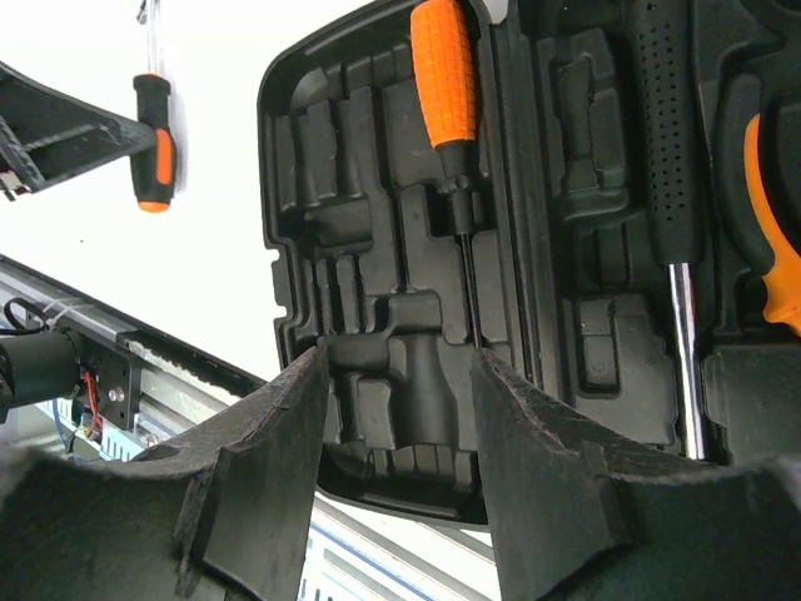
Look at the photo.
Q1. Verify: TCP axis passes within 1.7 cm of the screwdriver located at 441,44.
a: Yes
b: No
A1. b

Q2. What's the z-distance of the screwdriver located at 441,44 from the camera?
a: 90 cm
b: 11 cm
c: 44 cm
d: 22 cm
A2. d

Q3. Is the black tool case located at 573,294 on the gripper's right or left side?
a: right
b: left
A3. a

